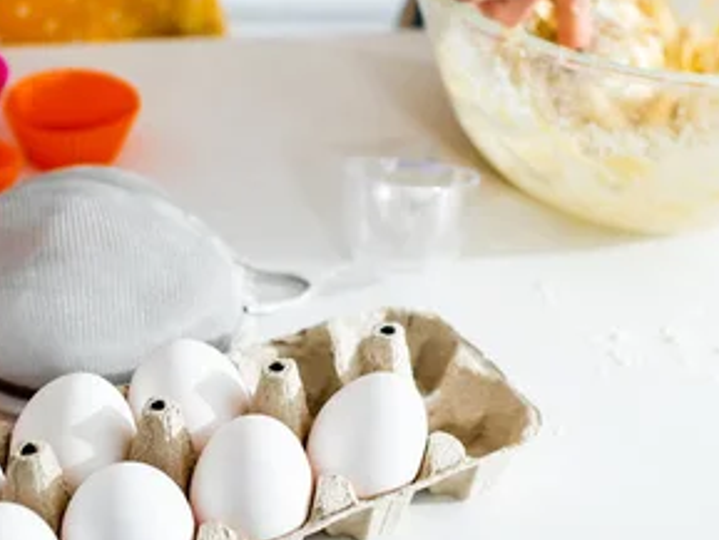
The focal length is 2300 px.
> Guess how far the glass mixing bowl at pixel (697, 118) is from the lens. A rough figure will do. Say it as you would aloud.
thirty-eight inches
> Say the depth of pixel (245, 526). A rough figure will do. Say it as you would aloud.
thirty-one inches
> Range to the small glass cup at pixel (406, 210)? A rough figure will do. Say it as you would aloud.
thirty-eight inches
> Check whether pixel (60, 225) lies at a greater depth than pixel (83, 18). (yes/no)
no
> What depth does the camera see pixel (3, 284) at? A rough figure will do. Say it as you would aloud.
thirty-five inches
